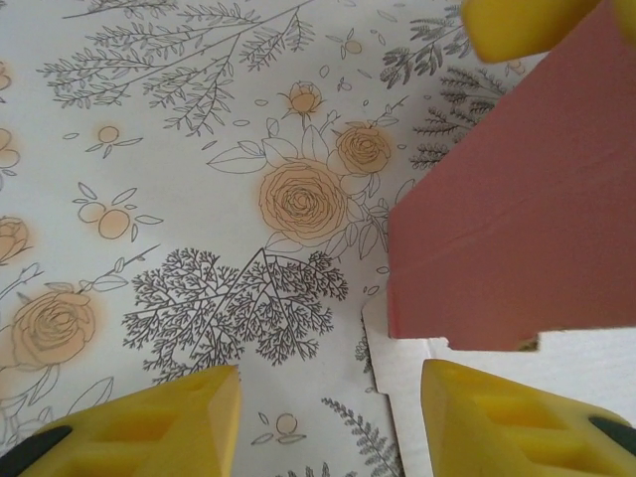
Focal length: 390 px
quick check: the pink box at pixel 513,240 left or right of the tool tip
Right
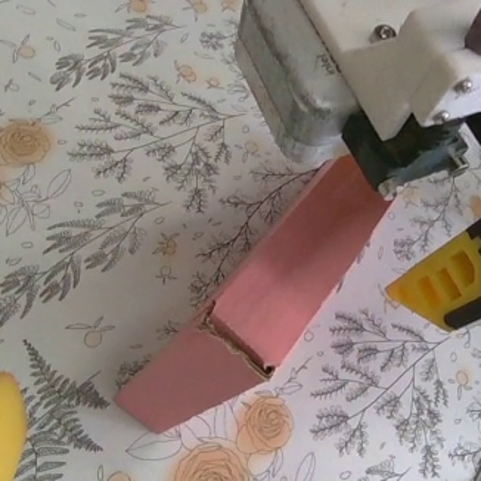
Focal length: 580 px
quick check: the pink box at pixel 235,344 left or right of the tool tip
Left
